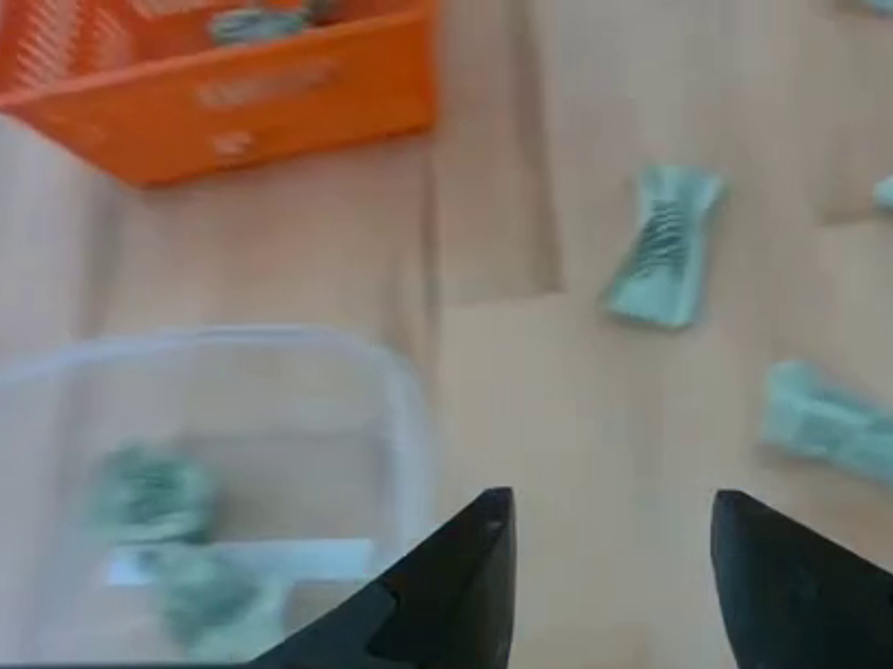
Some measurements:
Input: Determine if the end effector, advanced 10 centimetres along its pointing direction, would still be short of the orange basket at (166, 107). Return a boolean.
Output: true
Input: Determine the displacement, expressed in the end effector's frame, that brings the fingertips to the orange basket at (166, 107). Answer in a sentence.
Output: In the end effector's frame, the offset from the fingertips to the orange basket at (166, 107) is 13.6 centimetres left, 6.7 centimetres up and 14.9 centimetres forward.
